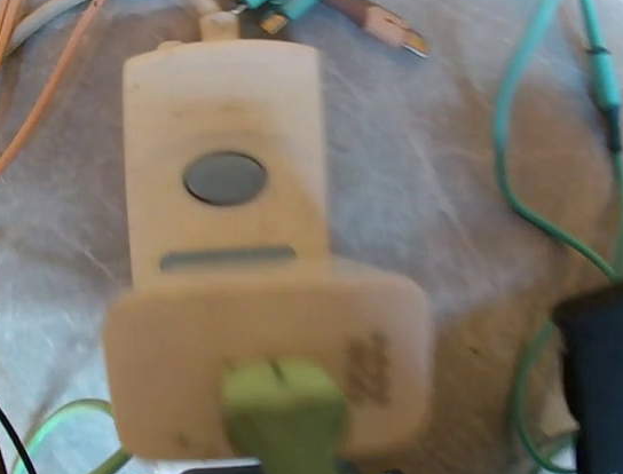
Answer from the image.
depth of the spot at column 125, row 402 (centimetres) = 8.1
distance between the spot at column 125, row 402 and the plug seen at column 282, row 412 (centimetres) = 3.2
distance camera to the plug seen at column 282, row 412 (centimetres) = 7.0
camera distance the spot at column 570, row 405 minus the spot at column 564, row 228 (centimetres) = -7.2
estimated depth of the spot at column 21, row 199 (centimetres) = 13.4
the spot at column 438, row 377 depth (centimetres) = 15.7
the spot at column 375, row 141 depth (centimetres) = 14.8
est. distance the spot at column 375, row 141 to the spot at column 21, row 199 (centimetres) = 11.5
